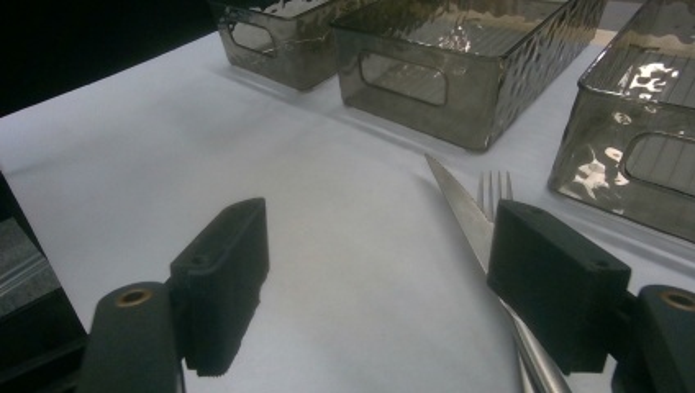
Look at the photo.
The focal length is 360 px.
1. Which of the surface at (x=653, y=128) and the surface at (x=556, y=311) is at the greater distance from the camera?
The surface at (x=653, y=128) is further away.
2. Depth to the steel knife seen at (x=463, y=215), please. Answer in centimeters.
21.9cm.
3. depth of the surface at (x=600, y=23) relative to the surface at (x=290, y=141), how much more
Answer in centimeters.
My estimate is 9.8cm.
